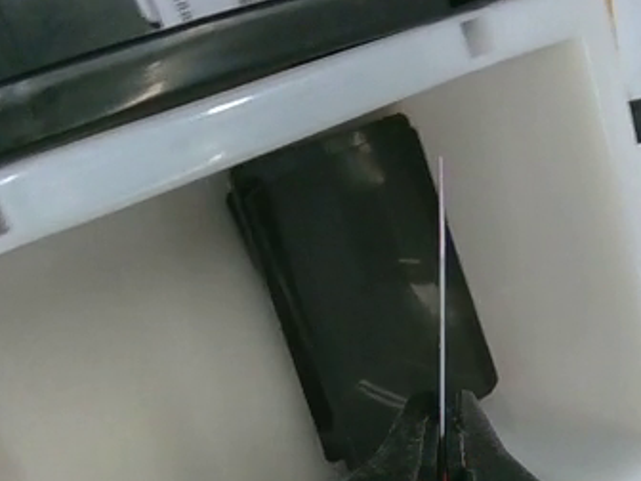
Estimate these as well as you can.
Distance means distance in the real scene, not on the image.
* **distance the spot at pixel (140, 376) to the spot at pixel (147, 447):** 18mm.
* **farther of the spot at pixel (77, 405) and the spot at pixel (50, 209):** The spot at pixel (77, 405).
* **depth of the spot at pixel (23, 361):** 183mm.
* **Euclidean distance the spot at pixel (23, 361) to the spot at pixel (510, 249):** 123mm.
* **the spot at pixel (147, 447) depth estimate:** 195mm.
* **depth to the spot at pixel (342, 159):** 205mm.
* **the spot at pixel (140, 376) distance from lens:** 193mm.
